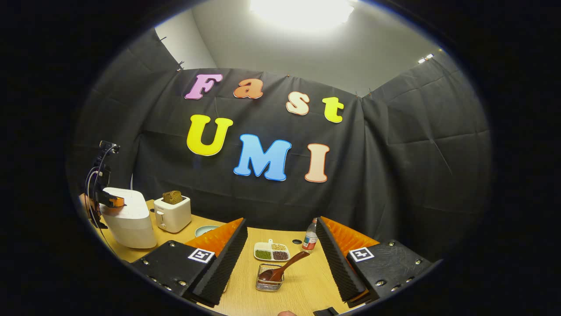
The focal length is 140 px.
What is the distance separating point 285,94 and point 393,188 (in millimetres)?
1092

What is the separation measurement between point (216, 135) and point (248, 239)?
0.76 metres

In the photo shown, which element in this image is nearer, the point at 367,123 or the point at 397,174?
the point at 397,174

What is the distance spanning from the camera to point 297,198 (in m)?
0.91

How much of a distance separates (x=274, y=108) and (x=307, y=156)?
466mm

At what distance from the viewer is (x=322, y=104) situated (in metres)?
1.06

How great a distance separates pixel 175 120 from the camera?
0.81 m

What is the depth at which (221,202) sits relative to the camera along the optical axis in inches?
32.93

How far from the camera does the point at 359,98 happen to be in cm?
111.3

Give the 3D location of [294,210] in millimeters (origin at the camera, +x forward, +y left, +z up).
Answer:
(891, -80, -375)

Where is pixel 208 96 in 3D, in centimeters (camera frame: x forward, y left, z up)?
(89.1, 58.2, 57.4)

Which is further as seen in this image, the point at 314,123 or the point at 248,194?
the point at 314,123

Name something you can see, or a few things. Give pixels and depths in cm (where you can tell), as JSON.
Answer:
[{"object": "small bottle", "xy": [310, 237], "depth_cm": 52.2}, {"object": "wire chopstick holder", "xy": [269, 283]}, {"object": "rice cooker", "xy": [129, 217]}, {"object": "wooden table", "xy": [307, 289]}, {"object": "wooden spoon", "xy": [285, 266], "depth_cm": 29.6}]

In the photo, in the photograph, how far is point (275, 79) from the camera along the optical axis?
1037 millimetres

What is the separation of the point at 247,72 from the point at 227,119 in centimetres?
55.9

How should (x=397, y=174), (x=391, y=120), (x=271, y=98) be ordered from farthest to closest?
(x=271, y=98), (x=391, y=120), (x=397, y=174)

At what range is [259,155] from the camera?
0.92 m

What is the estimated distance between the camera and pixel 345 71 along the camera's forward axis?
1.73 meters
